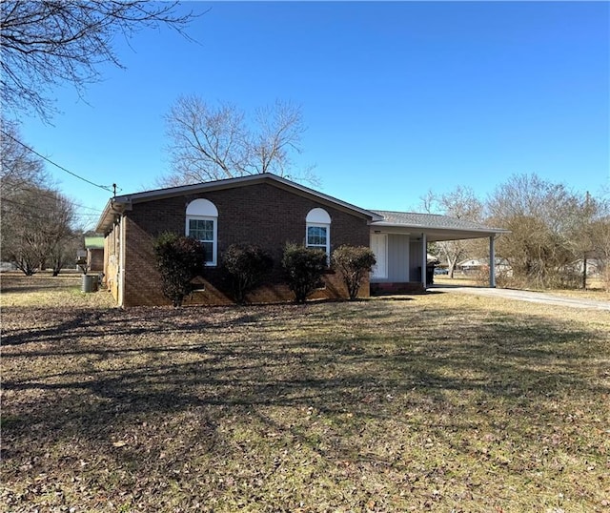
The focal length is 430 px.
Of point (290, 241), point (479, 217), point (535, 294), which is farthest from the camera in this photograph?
point (479, 217)

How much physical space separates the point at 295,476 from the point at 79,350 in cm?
485

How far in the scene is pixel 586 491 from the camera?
2.74 meters

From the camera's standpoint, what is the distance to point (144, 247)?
444 inches

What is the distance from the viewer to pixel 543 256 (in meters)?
22.7

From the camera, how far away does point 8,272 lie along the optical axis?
40188 mm

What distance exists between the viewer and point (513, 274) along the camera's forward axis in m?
23.3

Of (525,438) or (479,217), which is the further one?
(479,217)

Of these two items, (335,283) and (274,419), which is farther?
(335,283)

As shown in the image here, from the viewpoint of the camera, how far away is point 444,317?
9.83m

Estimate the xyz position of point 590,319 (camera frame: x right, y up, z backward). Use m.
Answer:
(6.26, -1.39, -9.48)

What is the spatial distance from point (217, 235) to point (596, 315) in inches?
384

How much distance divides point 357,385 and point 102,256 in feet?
111

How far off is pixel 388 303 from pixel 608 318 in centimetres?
526

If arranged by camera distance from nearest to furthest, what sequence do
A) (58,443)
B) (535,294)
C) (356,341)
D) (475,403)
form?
(58,443) < (475,403) < (356,341) < (535,294)

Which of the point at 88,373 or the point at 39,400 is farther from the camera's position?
the point at 88,373

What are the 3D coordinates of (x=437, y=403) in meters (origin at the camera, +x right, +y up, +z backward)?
(1.30, -1.45, -4.27)

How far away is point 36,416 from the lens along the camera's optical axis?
4.00 m

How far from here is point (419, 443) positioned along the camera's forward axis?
3.42m

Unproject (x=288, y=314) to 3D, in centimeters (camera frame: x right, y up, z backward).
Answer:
(-40, -137, -1029)

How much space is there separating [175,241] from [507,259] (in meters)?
19.2

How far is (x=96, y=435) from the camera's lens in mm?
3578

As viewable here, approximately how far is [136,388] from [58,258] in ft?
114
